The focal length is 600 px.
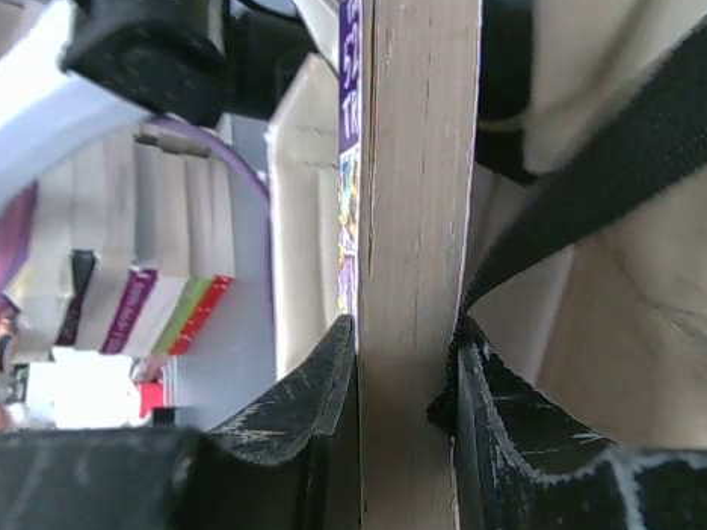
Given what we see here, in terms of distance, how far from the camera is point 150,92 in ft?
1.063

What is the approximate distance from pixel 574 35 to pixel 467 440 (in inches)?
6.14

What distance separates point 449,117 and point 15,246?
0.459 m

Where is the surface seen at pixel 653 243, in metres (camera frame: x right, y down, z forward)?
(0.092, -0.006, 0.174)

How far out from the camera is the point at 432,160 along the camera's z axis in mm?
111

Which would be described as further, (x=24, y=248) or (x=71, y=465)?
(x=24, y=248)

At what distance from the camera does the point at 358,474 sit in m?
0.121

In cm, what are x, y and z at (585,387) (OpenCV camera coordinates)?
(7.8, 4.1, 19.4)

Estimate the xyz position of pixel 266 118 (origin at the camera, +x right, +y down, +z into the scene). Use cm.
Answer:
(-5.1, -8.7, 35.7)

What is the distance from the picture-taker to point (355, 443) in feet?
0.373

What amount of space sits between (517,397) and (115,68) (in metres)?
0.288

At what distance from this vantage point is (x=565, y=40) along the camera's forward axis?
0.199 metres

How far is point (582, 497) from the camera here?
0.045 meters

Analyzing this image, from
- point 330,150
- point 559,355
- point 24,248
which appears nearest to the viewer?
point 559,355

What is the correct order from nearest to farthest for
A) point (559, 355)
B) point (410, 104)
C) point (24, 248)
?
point (410, 104), point (559, 355), point (24, 248)

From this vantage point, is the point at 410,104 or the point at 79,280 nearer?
the point at 410,104

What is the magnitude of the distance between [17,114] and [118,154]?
0.660 ft

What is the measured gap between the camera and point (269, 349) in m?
0.481

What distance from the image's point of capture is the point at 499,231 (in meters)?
0.228

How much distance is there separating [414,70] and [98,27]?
243 mm

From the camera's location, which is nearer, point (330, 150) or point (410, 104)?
point (410, 104)

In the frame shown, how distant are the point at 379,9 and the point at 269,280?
40.0 cm

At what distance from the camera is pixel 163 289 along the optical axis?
1.833ft
